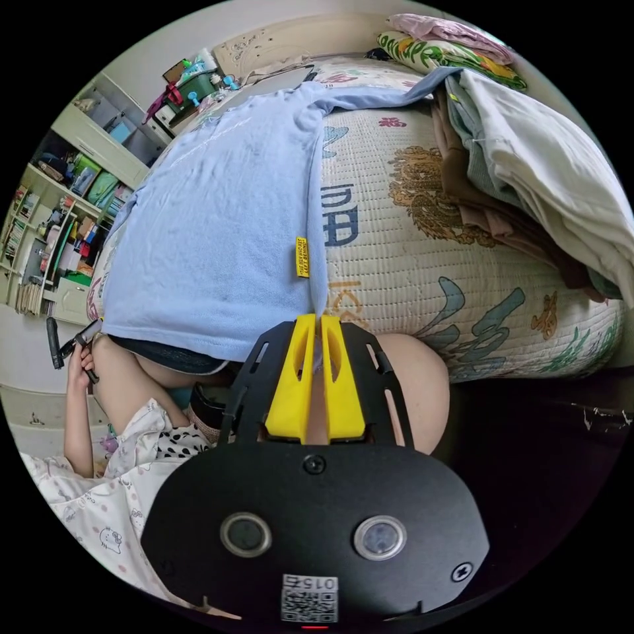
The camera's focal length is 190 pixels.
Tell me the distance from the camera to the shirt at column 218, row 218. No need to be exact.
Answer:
0.20 metres
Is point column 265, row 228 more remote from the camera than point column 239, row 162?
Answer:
no
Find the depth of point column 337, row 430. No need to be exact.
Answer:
0.06 metres
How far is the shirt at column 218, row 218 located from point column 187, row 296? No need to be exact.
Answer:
0.11 metres
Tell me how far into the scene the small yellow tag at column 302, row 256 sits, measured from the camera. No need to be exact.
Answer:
0.16 metres
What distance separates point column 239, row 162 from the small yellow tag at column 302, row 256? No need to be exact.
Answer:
0.22 metres
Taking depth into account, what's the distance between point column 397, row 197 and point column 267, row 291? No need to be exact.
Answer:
0.16 metres
